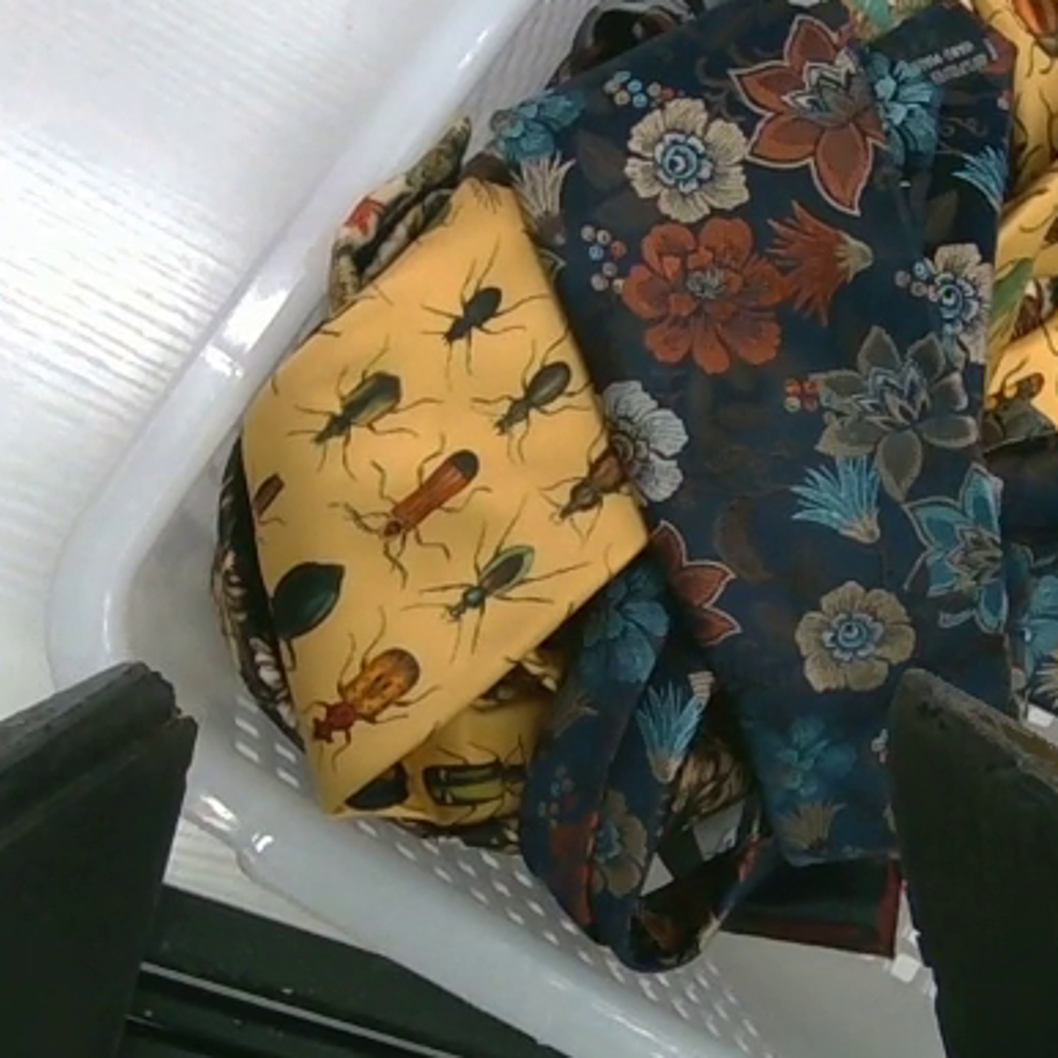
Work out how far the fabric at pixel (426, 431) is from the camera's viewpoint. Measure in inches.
9.0 in
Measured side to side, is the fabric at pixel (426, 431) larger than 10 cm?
nope
